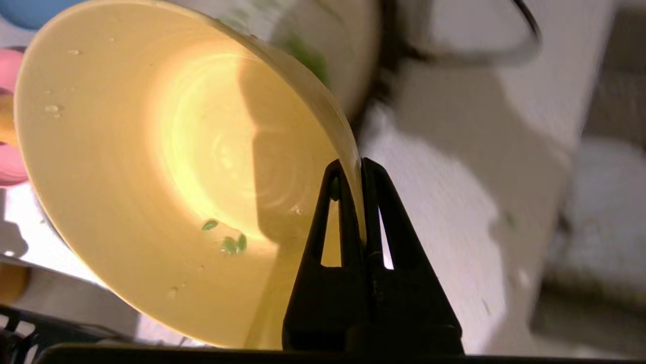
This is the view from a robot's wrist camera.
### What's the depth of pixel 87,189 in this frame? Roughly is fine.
7 inches

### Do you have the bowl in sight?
yes

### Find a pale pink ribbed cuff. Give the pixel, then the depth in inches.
not found

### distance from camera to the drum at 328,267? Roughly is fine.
can't see any drum

